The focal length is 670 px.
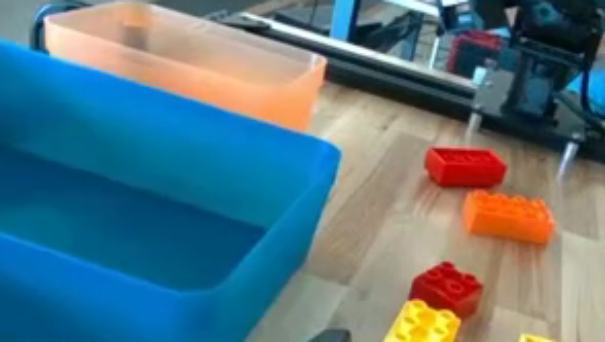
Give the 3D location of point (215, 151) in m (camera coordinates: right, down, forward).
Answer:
(-0.052, -0.011, 0.441)

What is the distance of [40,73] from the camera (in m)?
0.473

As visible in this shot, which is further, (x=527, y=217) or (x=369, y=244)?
(x=527, y=217)

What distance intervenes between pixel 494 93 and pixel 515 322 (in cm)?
40.7

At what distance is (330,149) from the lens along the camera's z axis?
1.339ft

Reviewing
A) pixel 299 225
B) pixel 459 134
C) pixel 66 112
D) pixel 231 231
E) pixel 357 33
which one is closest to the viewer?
pixel 299 225

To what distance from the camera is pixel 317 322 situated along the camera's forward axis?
35.6cm

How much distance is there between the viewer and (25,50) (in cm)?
47.1

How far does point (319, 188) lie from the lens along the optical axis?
36.8 cm

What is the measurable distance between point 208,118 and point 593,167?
419 mm

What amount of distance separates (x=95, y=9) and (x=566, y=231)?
416 mm

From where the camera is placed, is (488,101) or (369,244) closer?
(369,244)

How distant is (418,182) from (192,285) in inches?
9.30

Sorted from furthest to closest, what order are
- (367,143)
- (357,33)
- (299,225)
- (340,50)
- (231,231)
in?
1. (357,33)
2. (340,50)
3. (367,143)
4. (231,231)
5. (299,225)

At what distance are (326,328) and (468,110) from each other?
420 millimetres

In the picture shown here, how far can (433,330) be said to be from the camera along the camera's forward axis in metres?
0.327

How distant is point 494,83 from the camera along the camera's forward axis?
76.4 cm

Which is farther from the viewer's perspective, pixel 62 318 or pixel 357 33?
pixel 357 33

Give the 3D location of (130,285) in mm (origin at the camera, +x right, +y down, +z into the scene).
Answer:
(-61, 42, 256)

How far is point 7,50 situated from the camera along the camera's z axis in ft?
1.553

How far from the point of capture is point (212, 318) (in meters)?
0.266

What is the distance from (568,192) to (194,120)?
34.0 centimetres

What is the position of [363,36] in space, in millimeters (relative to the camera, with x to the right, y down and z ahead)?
(190, -403, 2069)
